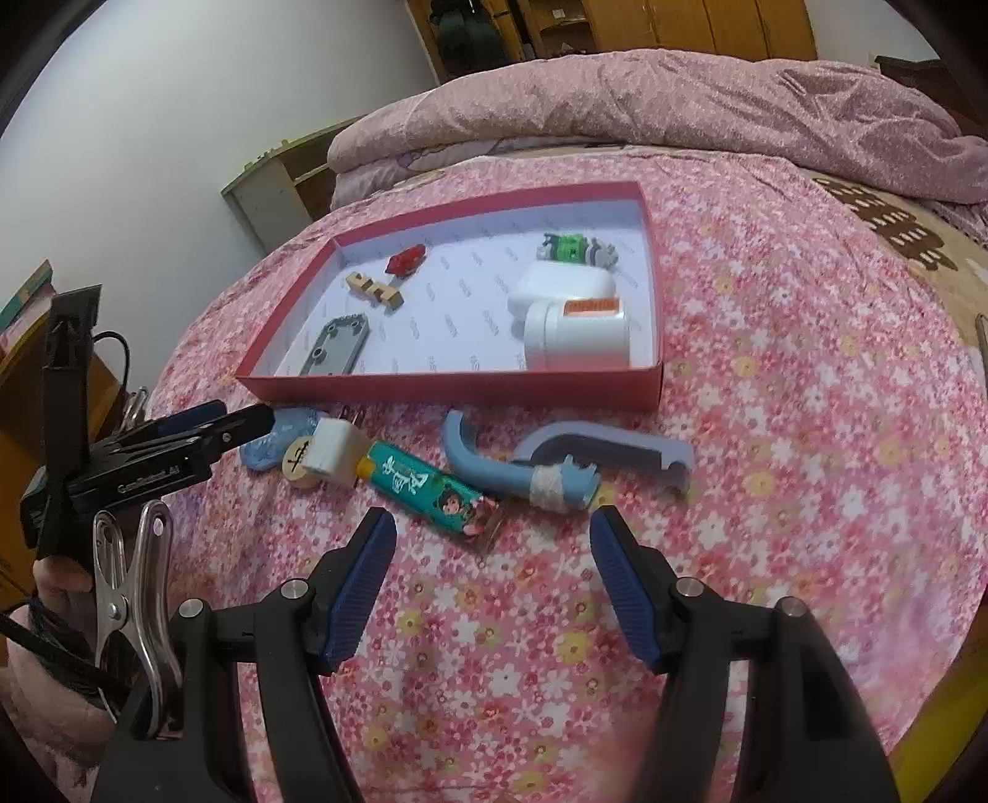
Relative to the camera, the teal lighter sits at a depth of one hundred fifty-seven millimetres.
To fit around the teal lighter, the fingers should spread twenty-one millimetres.
